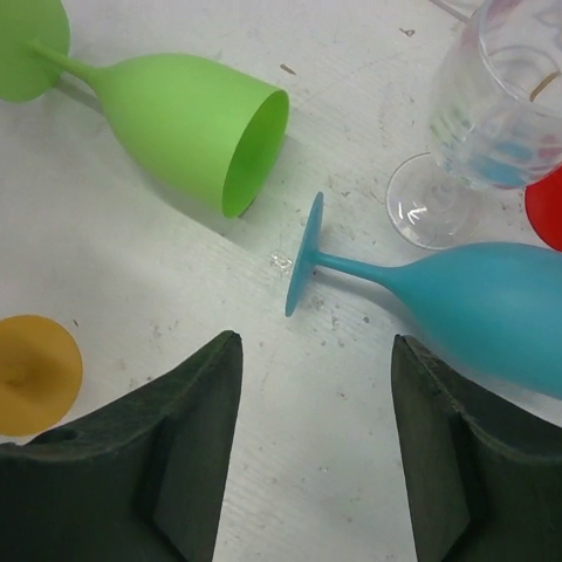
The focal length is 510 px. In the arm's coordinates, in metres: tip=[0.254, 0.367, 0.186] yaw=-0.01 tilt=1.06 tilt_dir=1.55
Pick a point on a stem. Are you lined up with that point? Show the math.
Stem: at (64, 63)
Where the gripper would land, going straight down: (314, 361)
Offset right in the image: about -0.156 m
Offset up in the image: about 0.179 m
Image right, in the arm's axes = (cos(yaw), sin(yaw)) = (cos(-0.01), sin(-0.01)) = (1.000, -0.010)
Image up, in the arm's axes = (-sin(yaw), cos(yaw)) = (0.010, 1.000)
Move = offset right * image right + offset up * image up = -0.156 * (1.000, -0.010) + 0.179 * (0.010, 1.000) = (-0.154, 0.181) m
Target = tip + move = (0.254, 0.367) + (-0.154, 0.181) = (0.100, 0.548) m
Length of the move = sqrt((-0.154)^2 + 0.181^2) = 0.238 m
Lined up (within 0.02 m)? 0.238 >= 0.02, so no
